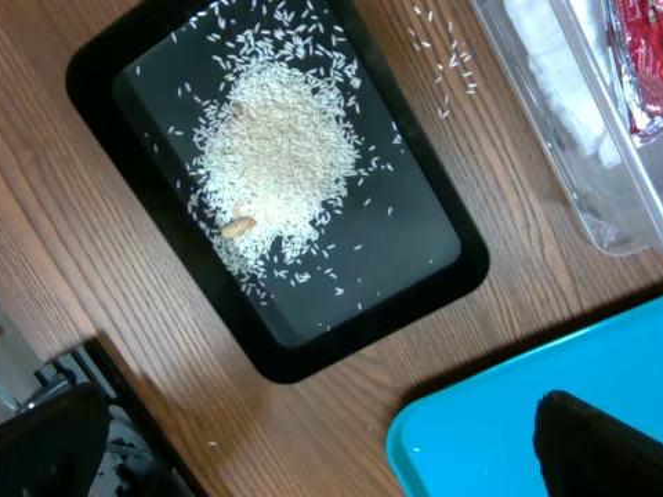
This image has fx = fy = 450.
Judging by eye, point (x=439, y=21) is 31 cm from the camera.
The segment joining point (x=362, y=456) and point (x=615, y=369) has a length of 22 cm.
A string stretched from point (x=398, y=428) to point (x=466, y=130) would measure 25 cm.
